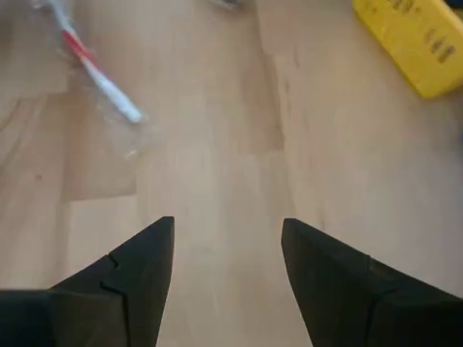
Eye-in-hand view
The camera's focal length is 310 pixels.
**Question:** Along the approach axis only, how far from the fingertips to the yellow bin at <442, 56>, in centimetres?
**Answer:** About 8.3 cm along the axis.

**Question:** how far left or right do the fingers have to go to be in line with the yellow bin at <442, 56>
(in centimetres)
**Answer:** That's 11.7 cm to the right.

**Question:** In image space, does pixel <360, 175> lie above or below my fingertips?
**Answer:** Pixel <360, 175> appears above the fingertips in the 2D image.

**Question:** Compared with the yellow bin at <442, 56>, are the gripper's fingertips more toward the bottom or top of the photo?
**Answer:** The gripper's fingertips are closer to the bottom edge than the yellow bin at <442, 56>.

